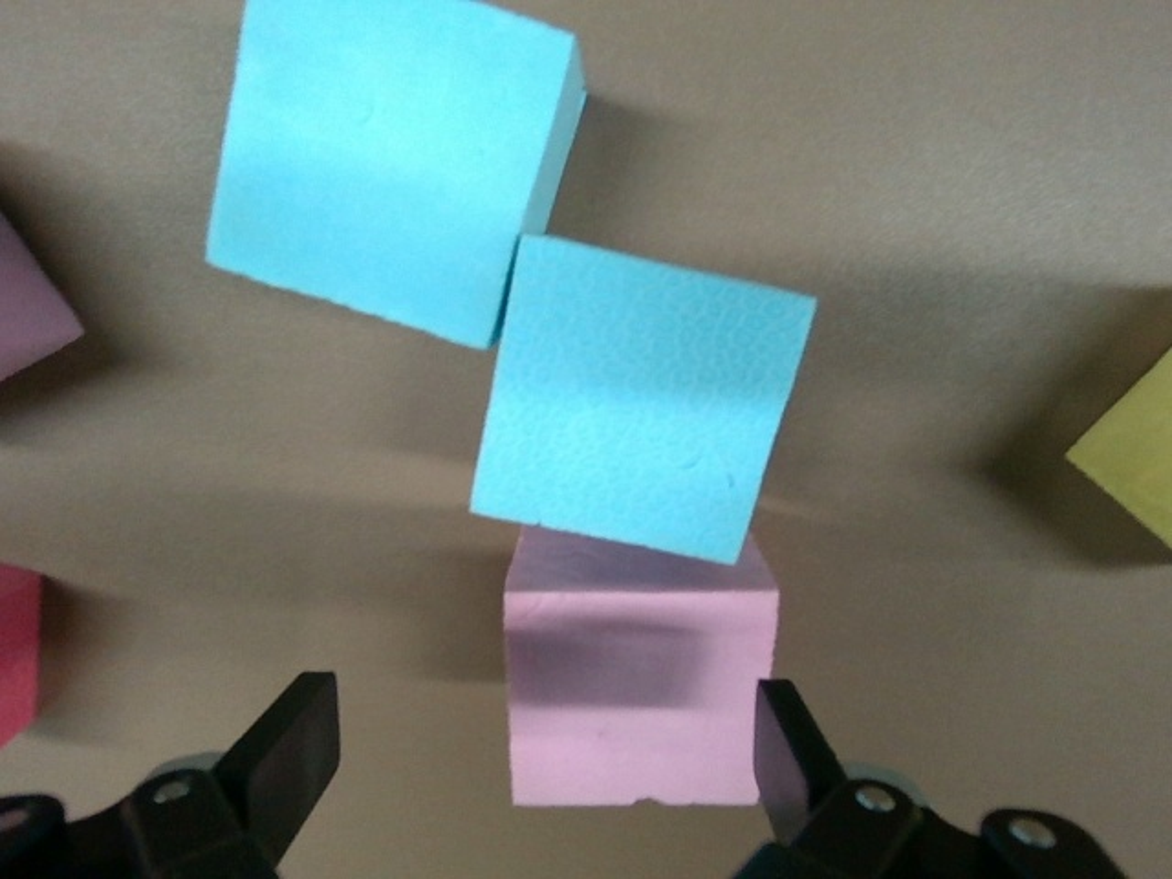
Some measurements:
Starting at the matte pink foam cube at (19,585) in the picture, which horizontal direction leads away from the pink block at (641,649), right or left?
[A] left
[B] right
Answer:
A
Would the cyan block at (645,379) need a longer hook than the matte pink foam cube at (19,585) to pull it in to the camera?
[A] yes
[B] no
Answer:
B
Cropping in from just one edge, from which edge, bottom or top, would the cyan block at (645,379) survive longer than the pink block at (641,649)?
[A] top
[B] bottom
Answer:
B
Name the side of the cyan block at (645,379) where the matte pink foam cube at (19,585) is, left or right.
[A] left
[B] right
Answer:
A
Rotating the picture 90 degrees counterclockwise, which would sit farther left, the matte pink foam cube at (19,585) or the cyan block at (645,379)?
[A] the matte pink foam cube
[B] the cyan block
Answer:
B
